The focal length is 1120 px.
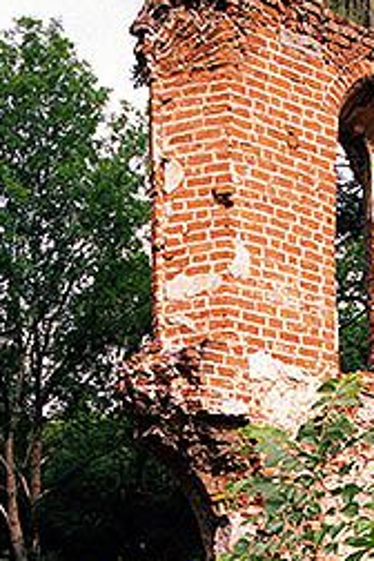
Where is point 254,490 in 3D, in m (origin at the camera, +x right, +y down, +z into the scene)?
(0.17, 0.54, 2.90)

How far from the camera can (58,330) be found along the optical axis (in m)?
21.5

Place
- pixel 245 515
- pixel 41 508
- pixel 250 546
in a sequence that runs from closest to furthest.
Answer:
pixel 250 546 < pixel 245 515 < pixel 41 508

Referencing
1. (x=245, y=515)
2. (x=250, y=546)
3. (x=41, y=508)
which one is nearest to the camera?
(x=250, y=546)

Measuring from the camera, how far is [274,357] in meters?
8.00

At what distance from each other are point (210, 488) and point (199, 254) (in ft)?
5.37

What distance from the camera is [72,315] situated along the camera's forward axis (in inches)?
846

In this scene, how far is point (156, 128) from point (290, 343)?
6.26ft

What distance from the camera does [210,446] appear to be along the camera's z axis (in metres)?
7.69

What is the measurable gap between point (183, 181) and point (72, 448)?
45.1 feet

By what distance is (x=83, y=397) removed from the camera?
21.7 metres

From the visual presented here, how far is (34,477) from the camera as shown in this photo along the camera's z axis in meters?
20.8

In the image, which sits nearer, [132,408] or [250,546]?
[250,546]

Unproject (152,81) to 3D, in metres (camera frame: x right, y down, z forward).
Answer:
(-0.27, -1.54, 8.64)

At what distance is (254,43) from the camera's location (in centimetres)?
845

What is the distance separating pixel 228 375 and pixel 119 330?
548 inches

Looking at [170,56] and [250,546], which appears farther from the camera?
[170,56]

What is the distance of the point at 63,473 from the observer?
2105 centimetres

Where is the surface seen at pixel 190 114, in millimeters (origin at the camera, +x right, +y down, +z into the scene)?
(24, -1238, 8355)

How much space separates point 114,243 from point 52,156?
2.08 metres

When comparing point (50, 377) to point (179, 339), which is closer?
point (179, 339)

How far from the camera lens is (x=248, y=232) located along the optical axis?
26.6 feet

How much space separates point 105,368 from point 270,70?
1380 centimetres
